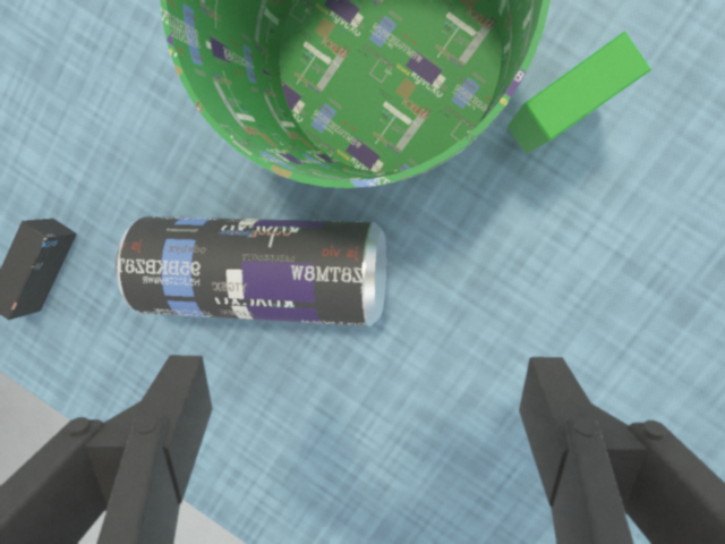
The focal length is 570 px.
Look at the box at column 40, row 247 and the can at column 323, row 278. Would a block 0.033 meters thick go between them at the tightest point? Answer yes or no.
Yes
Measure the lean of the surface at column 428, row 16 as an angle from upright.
90 degrees
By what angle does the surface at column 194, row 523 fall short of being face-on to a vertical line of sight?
0 degrees
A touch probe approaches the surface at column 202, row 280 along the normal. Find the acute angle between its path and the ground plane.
85 degrees
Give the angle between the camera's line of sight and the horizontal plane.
77 degrees
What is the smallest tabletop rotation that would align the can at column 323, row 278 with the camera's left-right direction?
1 degree
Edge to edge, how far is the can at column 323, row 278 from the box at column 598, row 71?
0.081 meters
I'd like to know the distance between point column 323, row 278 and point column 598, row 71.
0.143 meters
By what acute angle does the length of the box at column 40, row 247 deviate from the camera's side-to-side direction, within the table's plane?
59 degrees
